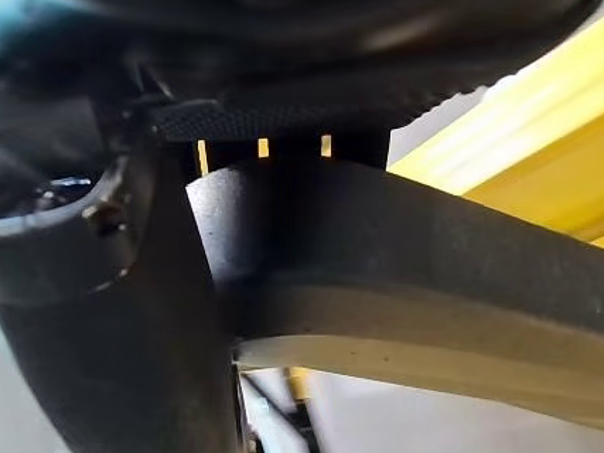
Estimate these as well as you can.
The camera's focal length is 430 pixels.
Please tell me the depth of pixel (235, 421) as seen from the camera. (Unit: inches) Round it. 4 in
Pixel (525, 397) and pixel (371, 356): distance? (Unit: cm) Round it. 6 cm
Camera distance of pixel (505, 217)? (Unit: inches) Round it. 5 in
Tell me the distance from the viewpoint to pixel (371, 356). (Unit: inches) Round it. 4 in
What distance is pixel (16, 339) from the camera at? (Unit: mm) 62 mm
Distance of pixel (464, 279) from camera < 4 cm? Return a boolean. false
